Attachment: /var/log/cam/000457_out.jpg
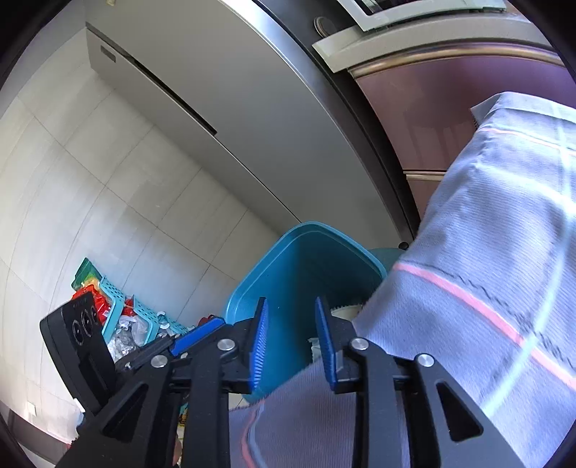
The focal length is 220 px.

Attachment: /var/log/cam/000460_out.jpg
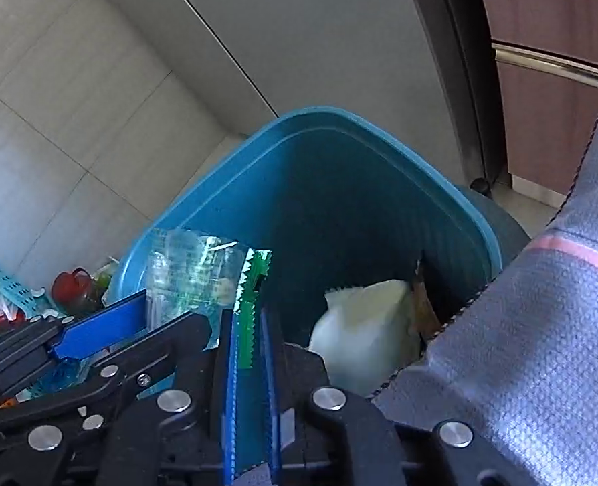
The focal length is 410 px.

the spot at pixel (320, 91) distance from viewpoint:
31 inches
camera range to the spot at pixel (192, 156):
55 inches
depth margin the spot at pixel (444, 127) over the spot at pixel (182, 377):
21 inches
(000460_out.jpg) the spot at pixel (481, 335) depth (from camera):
4 inches
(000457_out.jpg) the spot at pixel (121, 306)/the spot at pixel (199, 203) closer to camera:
the spot at pixel (121, 306)
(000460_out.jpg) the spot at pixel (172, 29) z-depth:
35 inches
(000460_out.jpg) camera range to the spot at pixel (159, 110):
48 inches
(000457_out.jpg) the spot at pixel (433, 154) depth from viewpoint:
17 inches
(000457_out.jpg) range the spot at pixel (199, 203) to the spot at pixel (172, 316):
28 inches
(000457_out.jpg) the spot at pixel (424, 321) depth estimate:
4 inches
